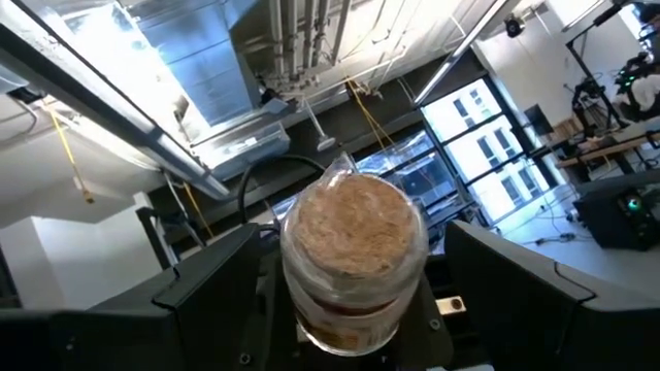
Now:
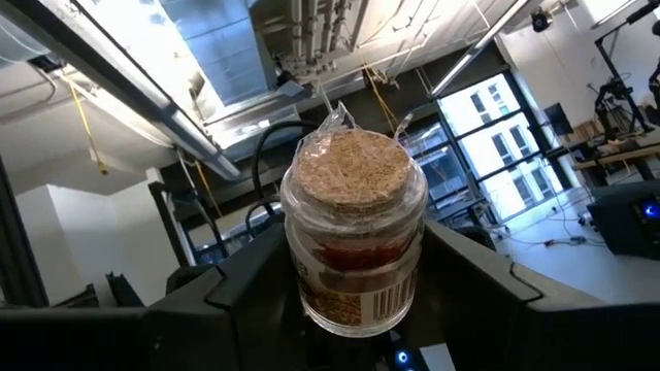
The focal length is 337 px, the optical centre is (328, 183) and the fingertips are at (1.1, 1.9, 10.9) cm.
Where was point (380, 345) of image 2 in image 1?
[371, 367]
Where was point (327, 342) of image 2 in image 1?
[320, 362]
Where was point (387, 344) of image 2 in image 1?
[377, 365]
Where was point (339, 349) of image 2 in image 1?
[332, 368]
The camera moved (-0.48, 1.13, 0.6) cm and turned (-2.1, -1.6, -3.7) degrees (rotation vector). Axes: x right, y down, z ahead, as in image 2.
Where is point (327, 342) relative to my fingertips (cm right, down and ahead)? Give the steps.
Match in image 1: (320, 362)
Lens distortion: small
Without the rotation = (320, 362) rotated by (2.1, 1.6, 3.7) degrees = (319, 346)
Parallax in x = 319 - 327 = -8 px, too small to triangulate
Depth ~ 16.7 cm
Right of the camera = (x - centre x) * depth / focal length = (327 - 328) * 16.7 / 337 = 0.0 cm
Down from the camera = (y - centre y) * depth / focal length = (342 - 183) * 16.7 / 337 = 7.9 cm
From the fingertips = (right, down, depth) - fingertips = (0.0, 7.9, 16.7) - (1.1, 1.9, 10.9) = (-1.1, 6.0, 5.8) cm
Between the fingers? no
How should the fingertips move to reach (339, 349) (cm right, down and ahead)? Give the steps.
Match in image 1: (332, 368)
Lens distortion: small
Without the rotation = (332, 368) rotated by (2.1, 1.6, 3.7) degrees = (330, 352)
Parallax in x = 330 - 339 = -9 px, too small to triangulate
Depth ~ 16.8 cm
Right of the camera = (x - centre x) * depth / focal length = (339 - 328) * 16.8 / 337 = 0.5 cm
Down from the camera = (y - centre y) * depth / focal length = (349 - 183) * 16.8 / 337 = 8.3 cm
From the fingertips = (right, down, depth) - fingertips = (0.5, 8.3, 16.8) - (1.1, 1.9, 10.9) = (-0.6, 6.4, 5.9) cm
Between the fingers? no
